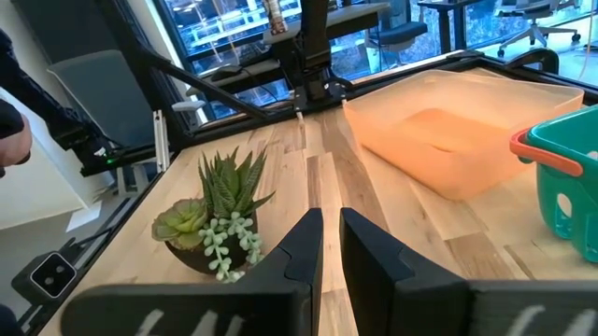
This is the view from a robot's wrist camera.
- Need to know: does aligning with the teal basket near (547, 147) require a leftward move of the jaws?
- No
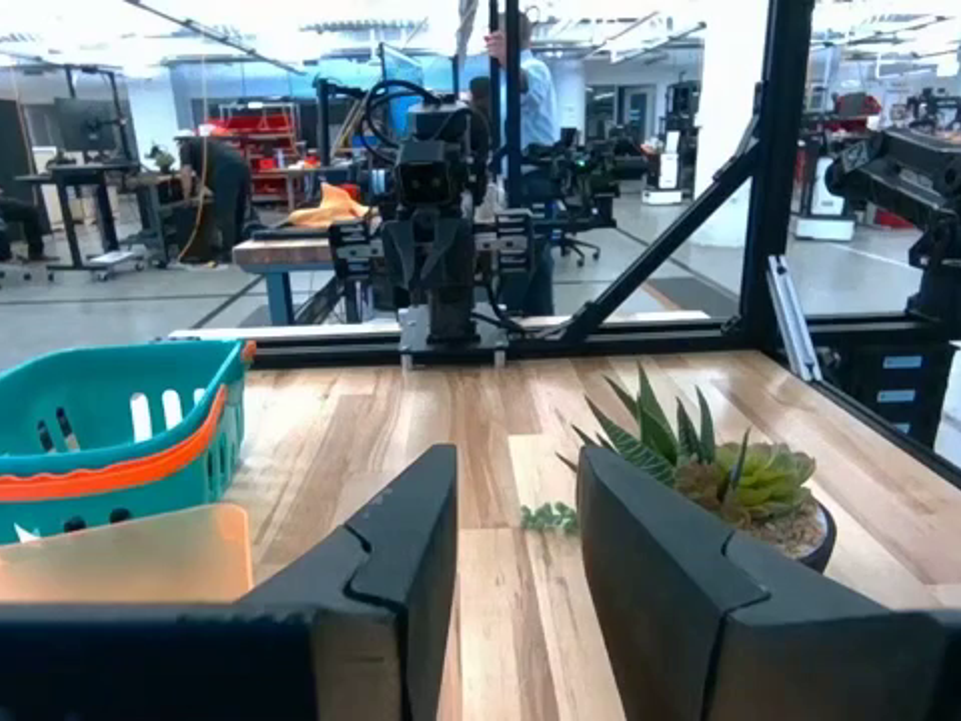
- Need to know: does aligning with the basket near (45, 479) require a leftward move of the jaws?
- Yes
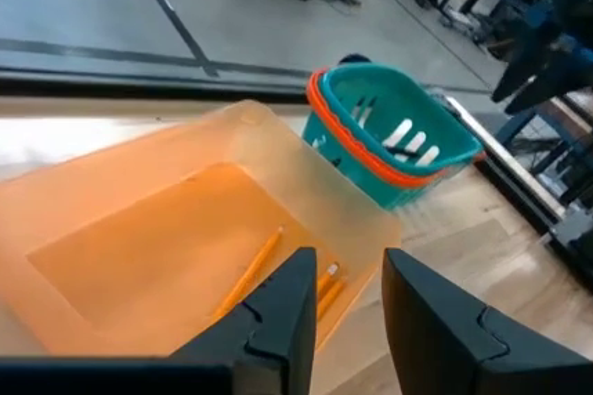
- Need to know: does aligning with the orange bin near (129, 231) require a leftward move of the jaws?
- Yes
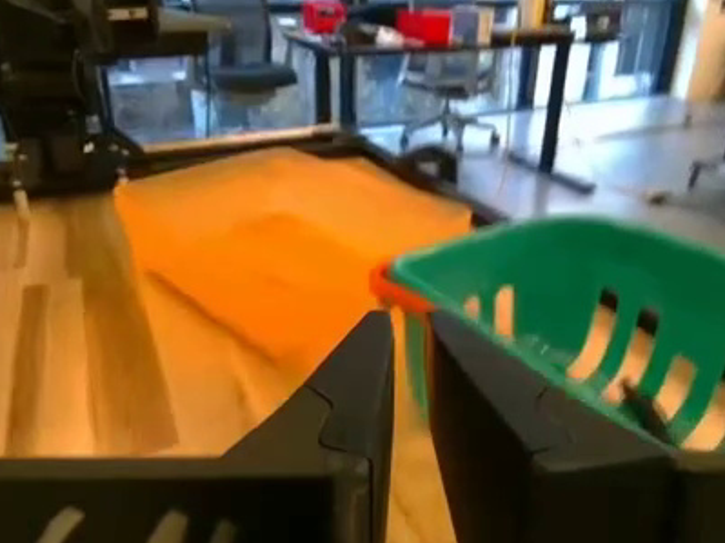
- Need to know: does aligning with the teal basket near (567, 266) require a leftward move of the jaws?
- No
